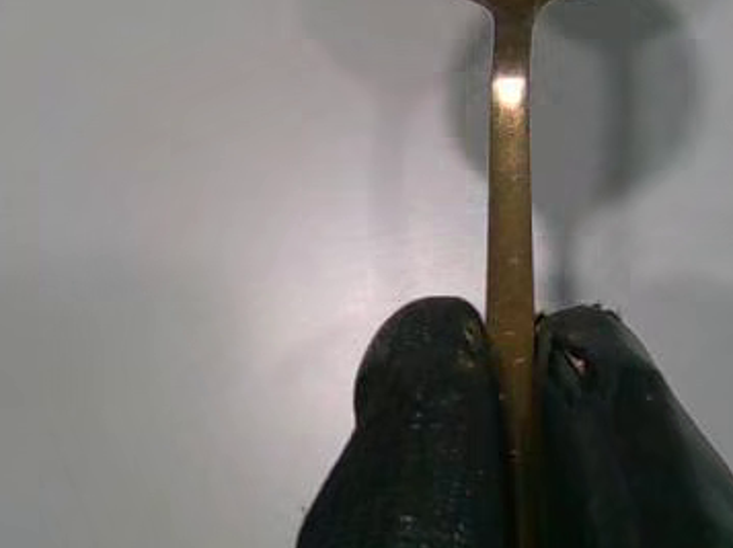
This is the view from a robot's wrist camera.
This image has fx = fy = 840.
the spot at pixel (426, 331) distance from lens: 88 mm
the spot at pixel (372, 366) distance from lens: 88 mm
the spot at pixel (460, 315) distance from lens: 91 mm
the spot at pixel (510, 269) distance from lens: 99 mm
